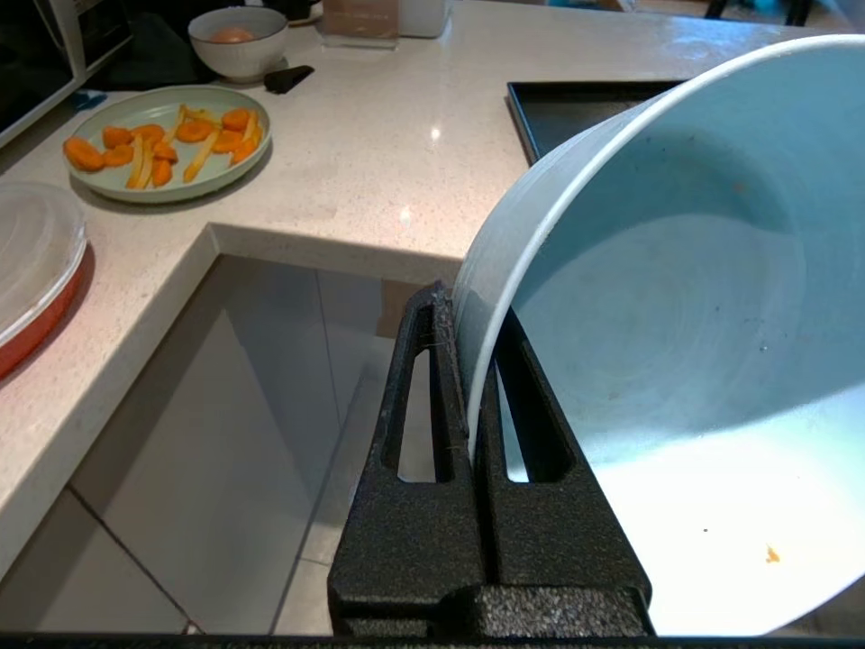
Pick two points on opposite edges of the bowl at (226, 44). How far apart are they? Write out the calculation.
True span ≈ 10.3 cm
Edge pixels: (191, 44), (285, 44)
Span in the image = 285 - 191 = 94 px
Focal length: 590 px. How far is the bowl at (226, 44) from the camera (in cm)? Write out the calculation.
Distance = focal length * true span / span in the image = 590 * 10.3 / 94 = 64.6 cm
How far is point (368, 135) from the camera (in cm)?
62.0
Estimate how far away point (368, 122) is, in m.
0.638
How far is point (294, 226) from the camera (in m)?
0.515
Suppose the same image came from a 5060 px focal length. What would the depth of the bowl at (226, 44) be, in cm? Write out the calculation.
Distance = focal length * true span / span in the image = 5060 * 10.3 / 94 = 554.4 cm
